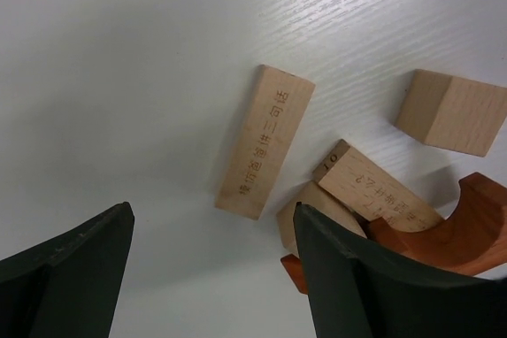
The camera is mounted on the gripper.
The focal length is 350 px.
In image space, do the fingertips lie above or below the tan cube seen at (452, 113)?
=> below
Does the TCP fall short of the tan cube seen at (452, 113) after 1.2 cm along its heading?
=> yes
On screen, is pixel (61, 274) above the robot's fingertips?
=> no
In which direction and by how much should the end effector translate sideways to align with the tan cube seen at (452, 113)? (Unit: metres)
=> 0.10 m right
